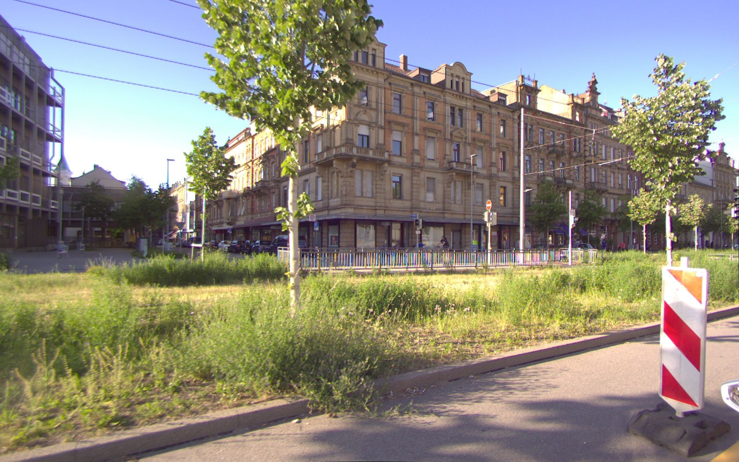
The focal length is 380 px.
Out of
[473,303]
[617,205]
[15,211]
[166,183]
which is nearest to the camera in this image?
[473,303]

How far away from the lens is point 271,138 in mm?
4696

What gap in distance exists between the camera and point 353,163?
32336mm

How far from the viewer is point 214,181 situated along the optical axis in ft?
48.5

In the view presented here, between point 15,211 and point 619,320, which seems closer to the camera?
point 619,320

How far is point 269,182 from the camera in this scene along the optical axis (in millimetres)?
47464

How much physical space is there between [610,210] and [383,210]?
34.1 m

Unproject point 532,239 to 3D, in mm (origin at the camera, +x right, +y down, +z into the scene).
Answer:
(19622, 628, 46572)

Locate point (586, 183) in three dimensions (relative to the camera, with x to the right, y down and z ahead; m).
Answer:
(29.86, -6.77, 52.91)

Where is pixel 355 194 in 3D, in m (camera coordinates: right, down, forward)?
(-1.48, -3.34, 33.49)

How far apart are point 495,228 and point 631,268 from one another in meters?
33.7

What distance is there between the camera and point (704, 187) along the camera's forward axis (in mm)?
77676

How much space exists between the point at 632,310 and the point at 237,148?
59.3m

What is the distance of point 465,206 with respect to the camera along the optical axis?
40.6 meters

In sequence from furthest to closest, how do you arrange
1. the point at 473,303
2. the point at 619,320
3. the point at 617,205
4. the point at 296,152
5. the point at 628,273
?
the point at 617,205 > the point at 628,273 > the point at 473,303 > the point at 619,320 > the point at 296,152

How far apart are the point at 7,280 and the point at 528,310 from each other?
13398 mm

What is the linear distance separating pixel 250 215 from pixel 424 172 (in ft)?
89.1

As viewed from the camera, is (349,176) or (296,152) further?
(349,176)

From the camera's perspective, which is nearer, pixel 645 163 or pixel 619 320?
pixel 619 320

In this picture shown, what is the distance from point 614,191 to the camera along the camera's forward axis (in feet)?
188

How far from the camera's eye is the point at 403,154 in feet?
119

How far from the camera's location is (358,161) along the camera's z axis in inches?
1324

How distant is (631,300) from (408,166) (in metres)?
29.4
